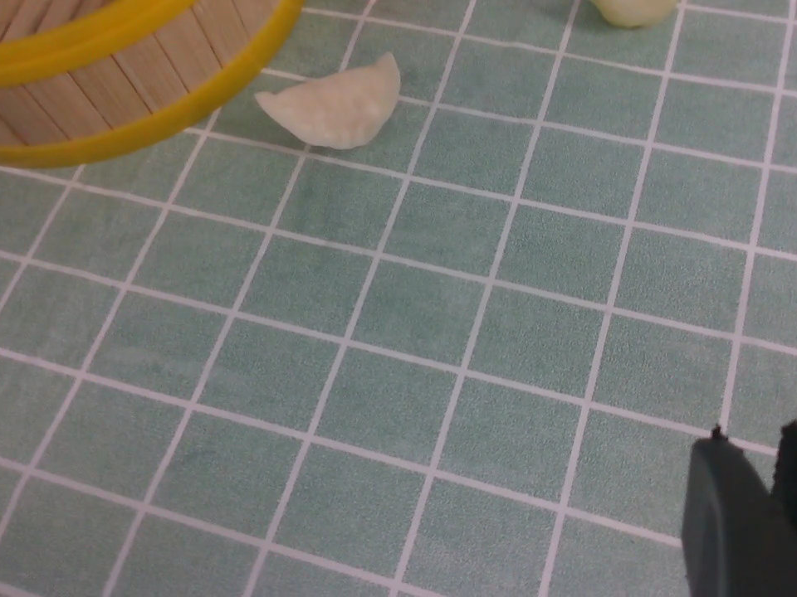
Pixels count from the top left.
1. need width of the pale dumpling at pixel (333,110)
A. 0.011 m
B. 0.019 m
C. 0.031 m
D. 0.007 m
C.
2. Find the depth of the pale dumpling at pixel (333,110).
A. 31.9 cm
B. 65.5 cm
A.
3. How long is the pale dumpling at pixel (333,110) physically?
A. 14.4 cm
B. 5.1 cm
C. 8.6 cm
B.
